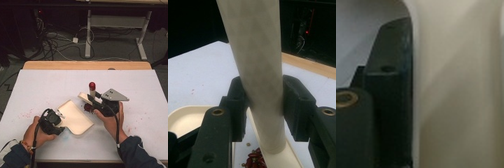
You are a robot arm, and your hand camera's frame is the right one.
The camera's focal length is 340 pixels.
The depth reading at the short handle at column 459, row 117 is 10 centimeters.
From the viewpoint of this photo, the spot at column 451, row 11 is 10 centimeters away.
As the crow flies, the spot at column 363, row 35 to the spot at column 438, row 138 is 4 centimeters.
